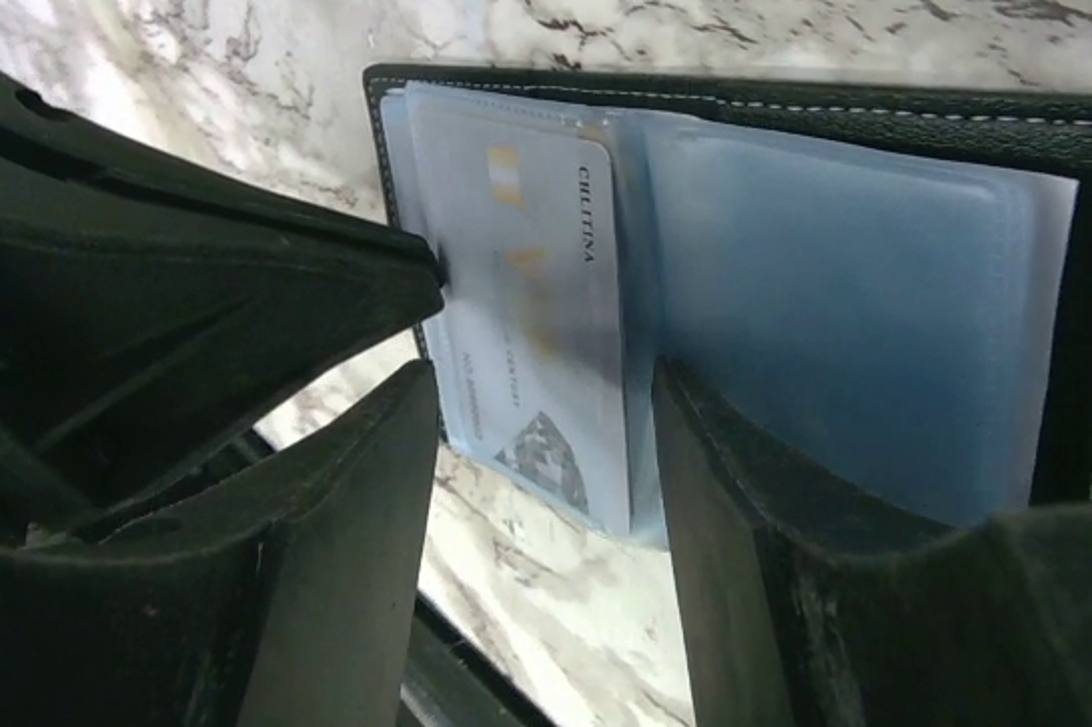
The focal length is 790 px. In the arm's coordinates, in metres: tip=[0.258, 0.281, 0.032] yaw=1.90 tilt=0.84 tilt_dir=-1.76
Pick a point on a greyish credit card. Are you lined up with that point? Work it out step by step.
Greyish credit card: pixel (519, 217)
Where the gripper would land if lowered vertically: (583, 351)
Offset right in the picture ≈ -0.016 m
Offset up in the picture ≈ 0.024 m
Picture right, in the arm's axes = (cos(yaw), sin(yaw)) = (cos(1.90), sin(1.90)) = (-0.323, 0.946)
Picture up, in the arm's axes = (-sin(yaw), cos(yaw)) = (-0.946, -0.323)
Move = offset right · picture right + offset up · picture up = -0.016 · (-0.323, 0.946) + 0.024 · (-0.946, -0.323) = (-0.018, -0.023) m
Target = tip + move = (0.258, 0.281) + (-0.018, -0.023) = (0.240, 0.258) m
Distance to move = √((-0.018)² + (-0.023)²) = 0.029 m
Lined up (within 0.02 m)? 0.029 ≥ 0.02, so no
